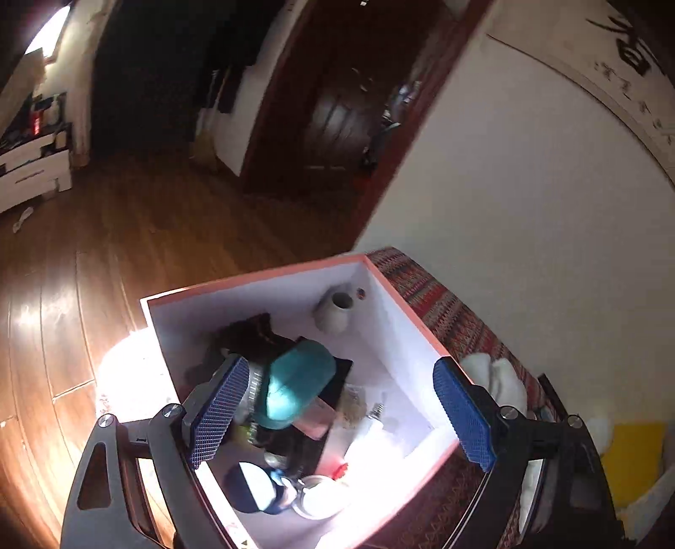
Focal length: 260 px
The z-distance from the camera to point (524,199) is 56 cm.
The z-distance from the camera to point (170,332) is 27 cm.
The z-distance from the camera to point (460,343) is 55 cm.
